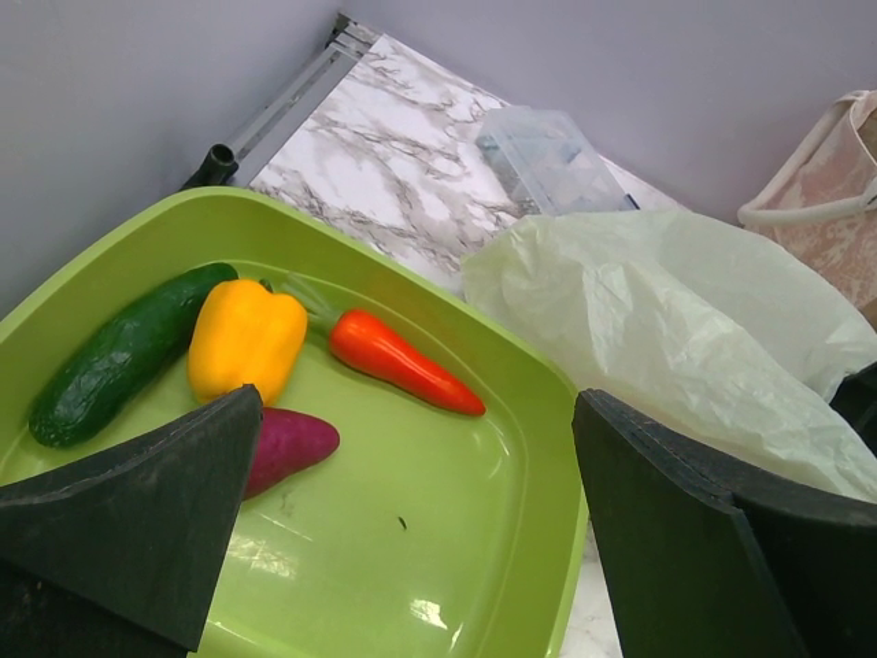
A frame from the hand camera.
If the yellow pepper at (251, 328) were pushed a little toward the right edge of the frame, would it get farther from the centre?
No
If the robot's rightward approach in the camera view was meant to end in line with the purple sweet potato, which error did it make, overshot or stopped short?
Overshot
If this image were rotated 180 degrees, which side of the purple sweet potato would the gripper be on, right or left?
Left
